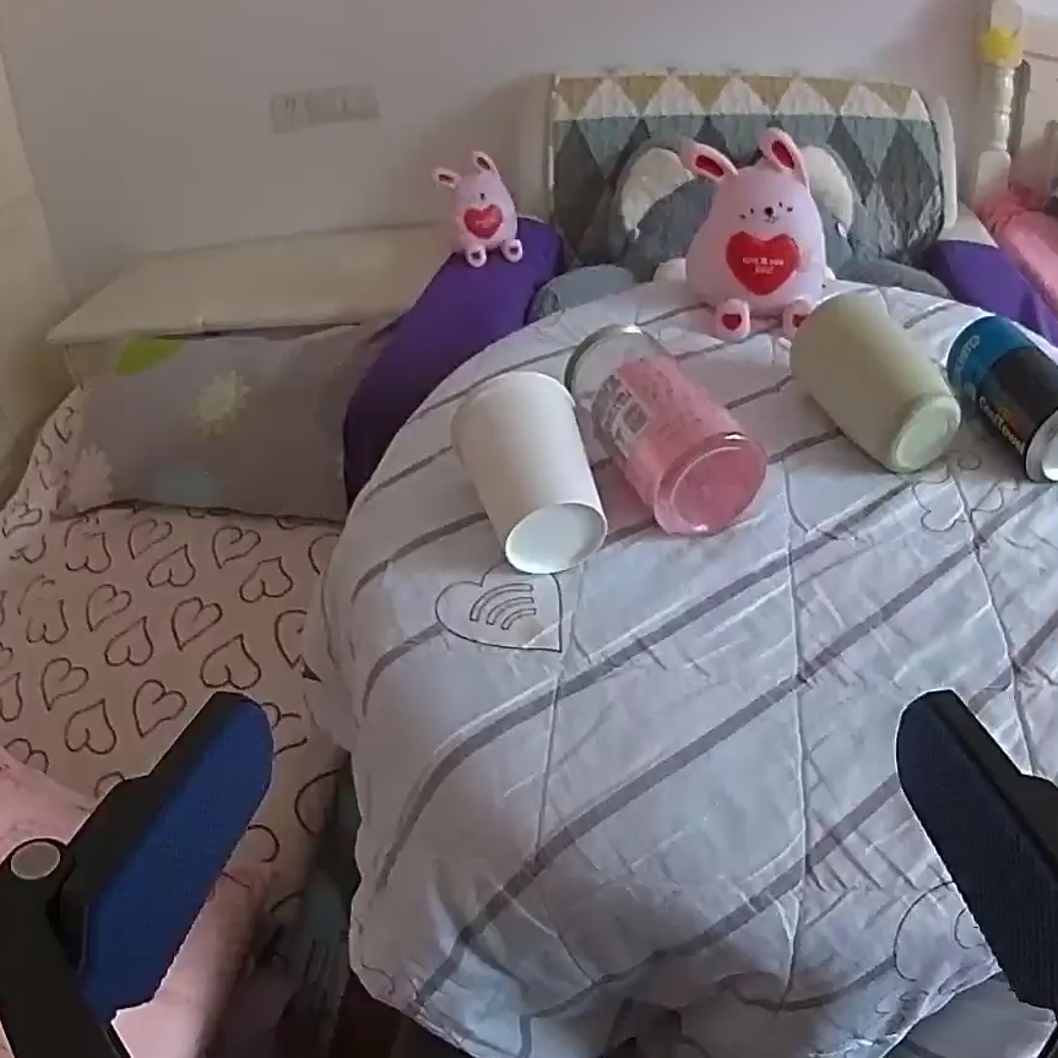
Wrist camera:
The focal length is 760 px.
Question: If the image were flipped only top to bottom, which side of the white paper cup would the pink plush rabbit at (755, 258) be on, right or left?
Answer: Right.

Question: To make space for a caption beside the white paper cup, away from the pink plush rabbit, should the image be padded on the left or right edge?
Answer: Left.

